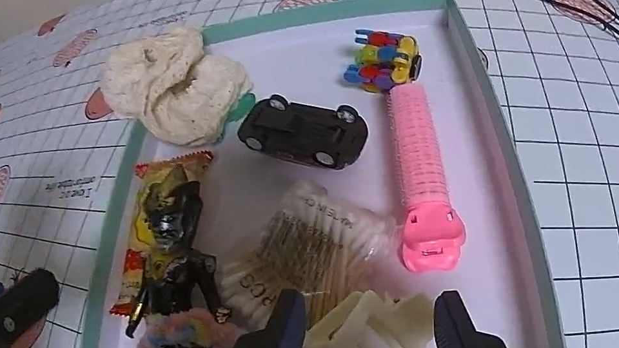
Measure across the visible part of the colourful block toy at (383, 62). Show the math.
Real size ≈ 4.2 cm
Endpoints: (353, 57), (420, 70)
Size in pixels = √((420 − 353)² + (70 − 57)²) = 68 px
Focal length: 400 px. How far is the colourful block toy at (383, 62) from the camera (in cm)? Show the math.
Distance = focal length × real size ÷ size in pixels = 400 × 4.2 ÷ 68 = 24.7 cm
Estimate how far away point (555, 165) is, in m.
0.219
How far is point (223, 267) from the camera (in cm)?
17.6
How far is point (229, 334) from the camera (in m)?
0.156
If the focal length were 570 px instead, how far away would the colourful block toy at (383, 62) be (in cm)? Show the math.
Distance = focal length × real size ÷ size in pixels = 570 × 4.2 ÷ 68 = 35.2 cm
